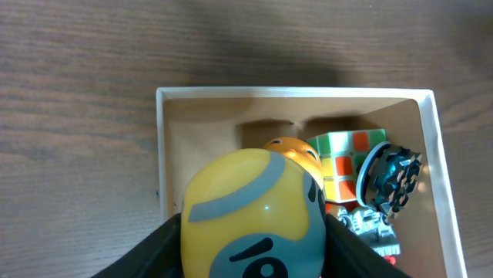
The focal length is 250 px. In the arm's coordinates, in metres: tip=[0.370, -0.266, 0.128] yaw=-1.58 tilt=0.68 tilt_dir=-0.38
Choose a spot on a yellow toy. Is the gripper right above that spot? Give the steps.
Yellow toy: pixel (254, 211)
Where the gripper would land: (245, 228)
Gap right in the picture ≈ -0.004 m
Gap up in the picture ≈ 0.008 m
Picture right, in the arm's axes = (cos(yaw), sin(yaw)) = (cos(-1.58), sin(-1.58)) = (-0.009, -1.000)
Picture up, in the arm's axes = (-sin(yaw), cos(yaw)) = (1.000, -0.009)
Move = gap right · picture right + gap up · picture up = -0.004 · (-0.009, -1.000) + 0.008 · (1.000, -0.009) = (0.008, 0.004) m
Goal = tip + move = (0.370, -0.266) + (0.008, 0.004) = (0.378, -0.262) m
Length of the move = √(0.008² + 0.004²) = 0.009 m
Lined up (within 0.02 m)? 0.009 < 0.02, so yes
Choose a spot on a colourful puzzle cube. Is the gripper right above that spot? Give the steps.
Colourful puzzle cube: pixel (343, 147)
Where the gripper would land: (245, 228)
Gap right in the picture ≈ 0.104 m
Gap up in the picture ≈ 0.047 m
Picture right, in the arm's axes = (cos(yaw), sin(yaw)) = (cos(-1.58), sin(-1.58)) = (-0.009, -1.000)
Picture up, in the arm's axes = (-sin(yaw), cos(yaw)) = (1.000, -0.009)
Move = gap right · picture right + gap up · picture up = 0.104 · (-0.009, -1.000) + 0.047 · (1.000, -0.009) = (0.046, -0.104) m
Goal = tip + move = (0.370, -0.266) + (0.046, -0.104) = (0.416, -0.370) m
Length of the move = √(0.046² + (-0.104)²) = 0.114 m
Lined up (within 0.02 m)? 0.114 ≥ 0.02, so no
